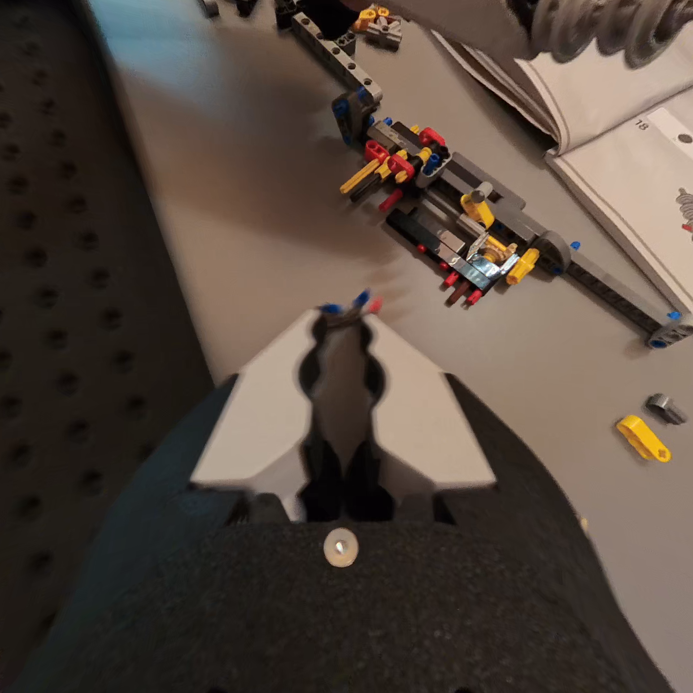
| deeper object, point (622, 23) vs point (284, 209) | point (284, 209) |
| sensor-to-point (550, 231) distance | 157 mm |
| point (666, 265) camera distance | 168 mm |
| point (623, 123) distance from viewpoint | 190 mm |
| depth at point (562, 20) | 81 mm |
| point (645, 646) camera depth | 130 mm |
